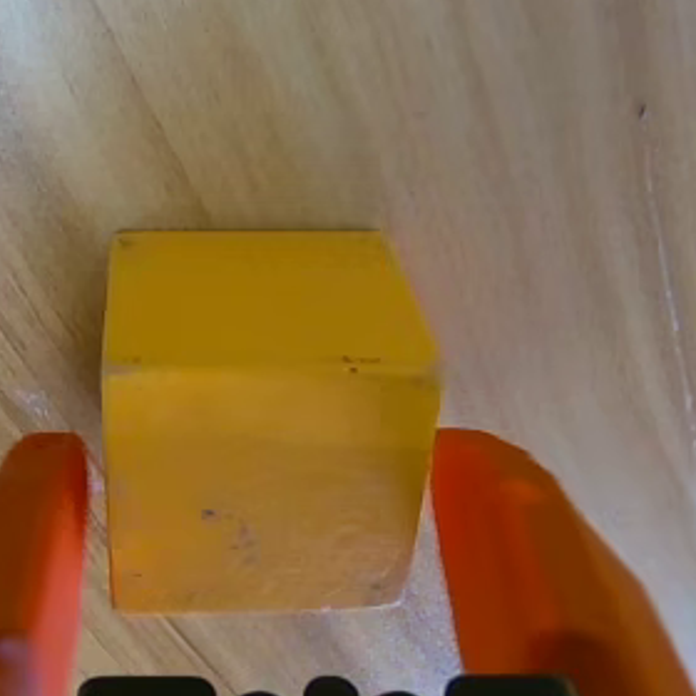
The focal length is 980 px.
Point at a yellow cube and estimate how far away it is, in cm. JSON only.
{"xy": [274, 391], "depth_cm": 11.4}
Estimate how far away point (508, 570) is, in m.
0.112
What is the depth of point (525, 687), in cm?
8.0
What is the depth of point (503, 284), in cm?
15.1
